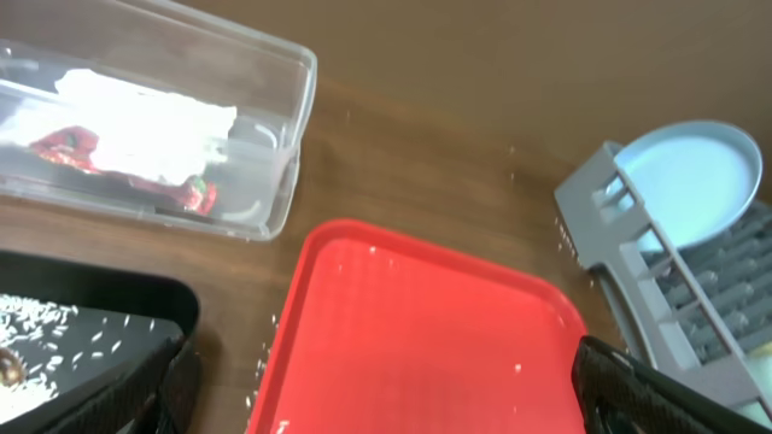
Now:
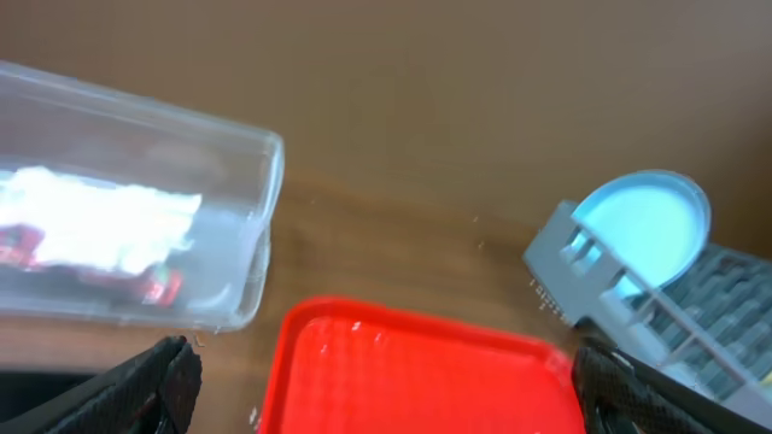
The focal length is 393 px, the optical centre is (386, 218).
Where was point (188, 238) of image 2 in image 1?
[223, 151]
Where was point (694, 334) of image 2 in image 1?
[699, 299]
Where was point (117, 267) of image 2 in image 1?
[161, 176]
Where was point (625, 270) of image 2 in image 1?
[651, 226]
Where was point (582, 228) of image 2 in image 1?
[618, 174]
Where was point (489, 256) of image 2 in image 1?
[517, 189]
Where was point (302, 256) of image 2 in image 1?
[330, 174]
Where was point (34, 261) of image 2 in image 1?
[91, 165]
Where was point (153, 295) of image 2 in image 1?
[193, 204]
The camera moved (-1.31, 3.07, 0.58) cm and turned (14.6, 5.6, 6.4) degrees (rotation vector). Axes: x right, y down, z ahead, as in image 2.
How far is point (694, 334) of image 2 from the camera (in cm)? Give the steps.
In image 1: (699, 299)
Lens distortion: small
With the camera's turn undone = (699, 299) rotated by (-14.6, -5.6, -6.4) degrees = (673, 366)
Parallax in y = 366 − 334 = 32 px
Pixels from centre = 366 − 218 = 148 px
Depth = (focal length × move down − pixels from centre × move ahead) / parallax = (393 × 3.07 − 148 × 0.58) / 32 = (1206.51 − 85.84) / 32 = 1120.67 / 32 = 35.0 cm
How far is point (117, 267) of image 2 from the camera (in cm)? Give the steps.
In image 1: (161, 176)
Lens distortion: small
With the camera's turn undone = (161, 176) rotated by (-14.6, -5.6, -6.4) degrees = (105, 307)
Parallax in y = 307 − 267 = 40 px
Pixels from centre = 307 − 218 = 89 px
Depth = (focal length × move down − pixels from centre × move ahead) / parallax = (393 × 3.07 − 89 × 0.58) / 40 = (1206.51 − 51.62) / 40 = 1154.89 / 40 = 28.9 cm
